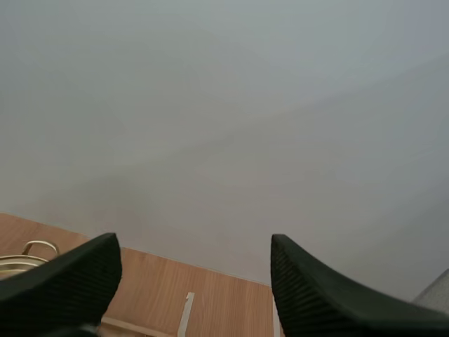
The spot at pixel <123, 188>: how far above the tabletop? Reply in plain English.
Its height is 14.8 cm.

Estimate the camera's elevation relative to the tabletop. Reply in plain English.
It's 47.0 cm up.

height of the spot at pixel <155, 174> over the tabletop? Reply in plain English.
Its height is 19.6 cm.

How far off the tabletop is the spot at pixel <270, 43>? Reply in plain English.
Its height is 42.8 cm.

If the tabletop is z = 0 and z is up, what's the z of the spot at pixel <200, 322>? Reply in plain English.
Its height is 0.0 cm.

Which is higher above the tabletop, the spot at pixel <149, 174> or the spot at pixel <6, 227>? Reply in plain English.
The spot at pixel <149, 174> is higher.

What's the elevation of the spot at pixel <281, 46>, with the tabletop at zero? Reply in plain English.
Its height is 42.8 cm.

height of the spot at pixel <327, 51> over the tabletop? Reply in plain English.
Its height is 43.7 cm.

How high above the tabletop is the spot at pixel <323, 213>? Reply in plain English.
Its height is 21.3 cm.

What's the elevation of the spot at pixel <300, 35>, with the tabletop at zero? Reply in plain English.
Its height is 44.4 cm.

